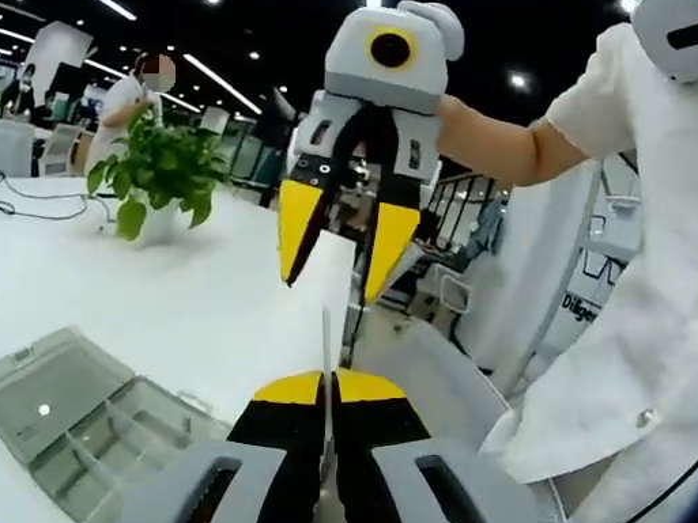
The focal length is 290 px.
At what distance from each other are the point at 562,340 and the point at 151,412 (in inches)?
89.50

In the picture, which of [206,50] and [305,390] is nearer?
[305,390]

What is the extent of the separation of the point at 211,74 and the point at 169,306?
543.6cm

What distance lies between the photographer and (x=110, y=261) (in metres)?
0.406

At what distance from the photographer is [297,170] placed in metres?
0.140

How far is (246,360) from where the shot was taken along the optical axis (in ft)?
1.192

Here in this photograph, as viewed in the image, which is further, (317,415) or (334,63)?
(334,63)

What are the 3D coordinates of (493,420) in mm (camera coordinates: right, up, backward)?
(122, -134, -190)

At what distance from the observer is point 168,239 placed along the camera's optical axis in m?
0.629

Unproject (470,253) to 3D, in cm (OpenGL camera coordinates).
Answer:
(126.3, 7.1, -279.8)

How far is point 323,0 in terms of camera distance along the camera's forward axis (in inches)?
85.66

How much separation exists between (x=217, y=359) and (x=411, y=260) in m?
1.083

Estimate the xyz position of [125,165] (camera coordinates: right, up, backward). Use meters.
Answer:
(-0.478, 0.203, -0.452)

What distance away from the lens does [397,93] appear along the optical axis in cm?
15.3

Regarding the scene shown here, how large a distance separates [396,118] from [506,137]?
21.7 cm

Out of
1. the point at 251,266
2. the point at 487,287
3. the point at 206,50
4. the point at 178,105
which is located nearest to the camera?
the point at 251,266

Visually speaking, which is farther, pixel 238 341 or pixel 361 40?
pixel 238 341

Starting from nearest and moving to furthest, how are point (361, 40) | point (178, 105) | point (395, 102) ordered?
point (361, 40)
point (395, 102)
point (178, 105)

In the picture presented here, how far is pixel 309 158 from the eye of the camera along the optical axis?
0.473 ft

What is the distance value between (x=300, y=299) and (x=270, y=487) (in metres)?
0.608

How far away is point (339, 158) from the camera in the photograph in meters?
0.154

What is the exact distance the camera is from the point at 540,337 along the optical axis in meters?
1.152

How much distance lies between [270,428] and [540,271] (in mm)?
2349
